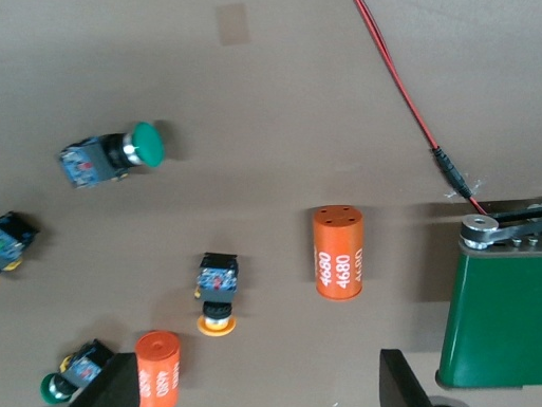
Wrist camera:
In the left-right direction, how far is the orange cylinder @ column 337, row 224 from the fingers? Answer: Something like 5.3 cm to the right.
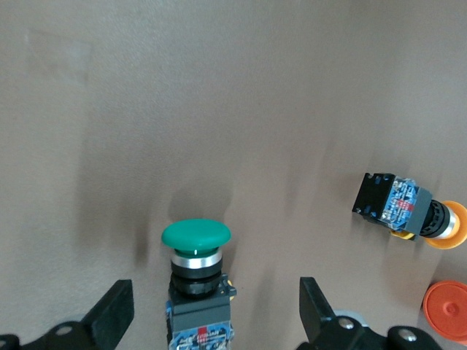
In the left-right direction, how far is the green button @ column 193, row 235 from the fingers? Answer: Something like 1.2 cm to the left.
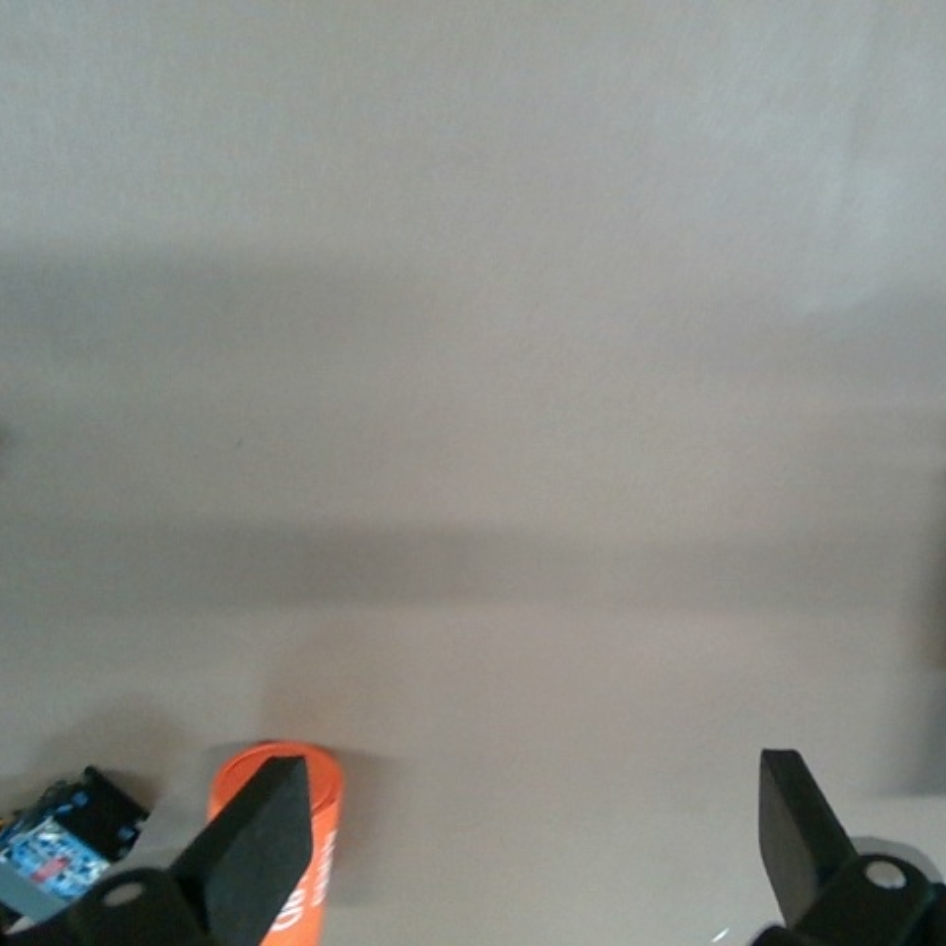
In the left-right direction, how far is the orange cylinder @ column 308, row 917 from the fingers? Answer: Something like 9.7 cm to the left.
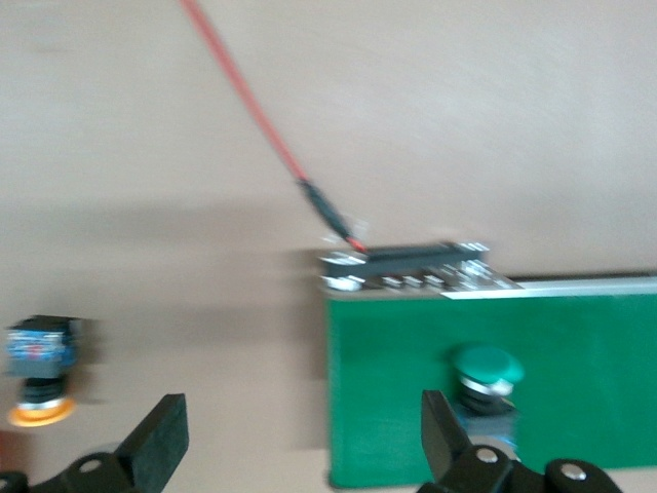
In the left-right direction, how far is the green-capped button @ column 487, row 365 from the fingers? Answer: Something like 11.8 cm to the right.
